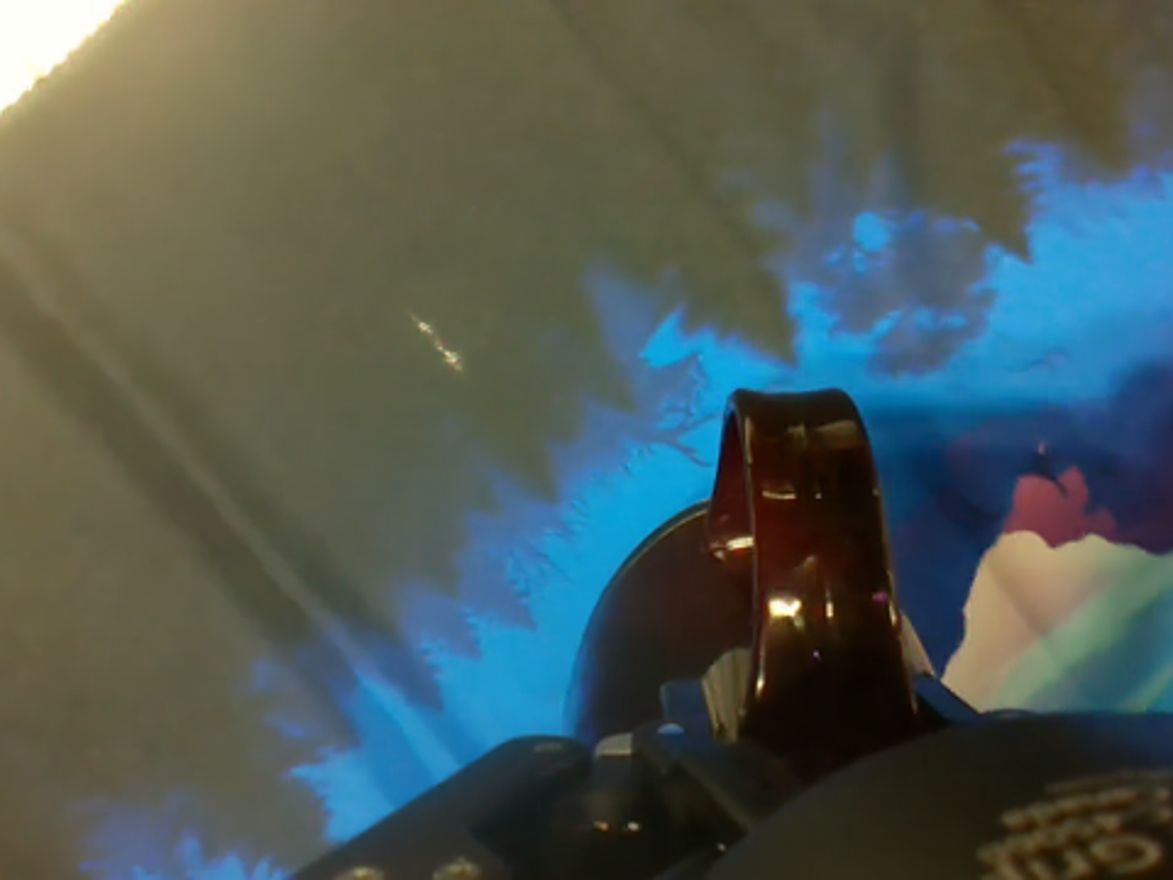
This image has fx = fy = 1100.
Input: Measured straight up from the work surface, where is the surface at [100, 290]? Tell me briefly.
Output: Relative to the work surface, the height of the surface at [100, 290] is 0 mm.
